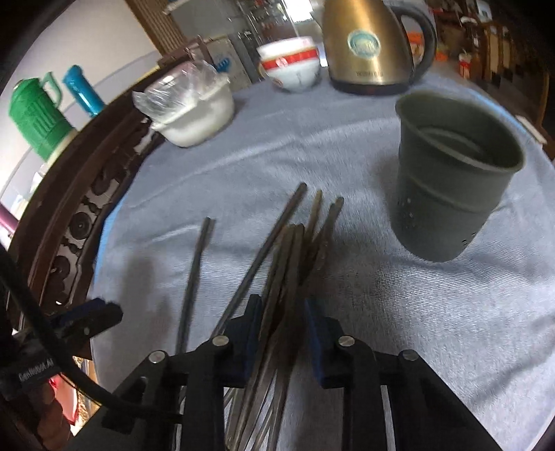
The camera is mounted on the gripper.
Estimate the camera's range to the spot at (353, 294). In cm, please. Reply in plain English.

The range from the camera to the spot at (353, 294) is 14.7 cm.

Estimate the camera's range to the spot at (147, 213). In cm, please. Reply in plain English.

The range from the camera to the spot at (147, 213) is 29.8 cm.

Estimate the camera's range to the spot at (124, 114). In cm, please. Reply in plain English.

The range from the camera to the spot at (124, 114) is 36.6 cm.

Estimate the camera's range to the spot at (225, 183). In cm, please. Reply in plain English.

The range from the camera to the spot at (225, 183) is 26.0 cm.

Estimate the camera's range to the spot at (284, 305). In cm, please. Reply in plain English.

The range from the camera to the spot at (284, 305) is 15.1 cm.

